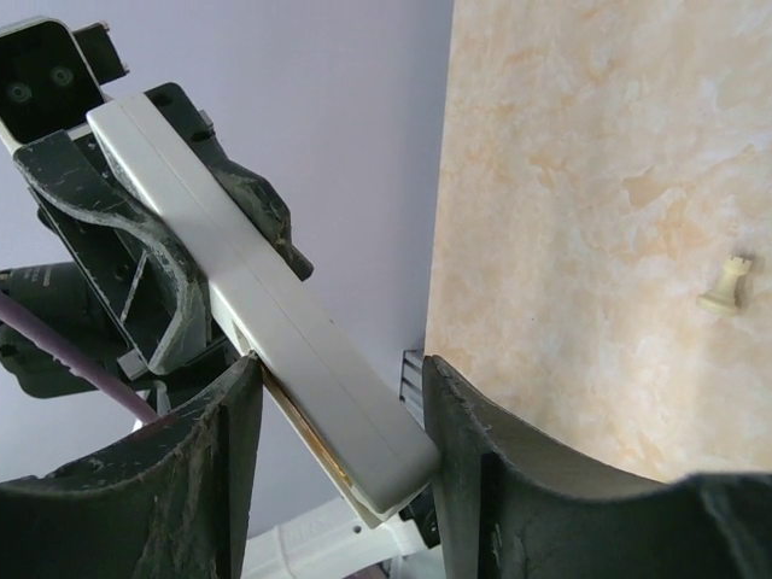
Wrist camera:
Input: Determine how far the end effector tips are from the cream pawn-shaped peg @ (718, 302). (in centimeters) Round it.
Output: 30 centimeters
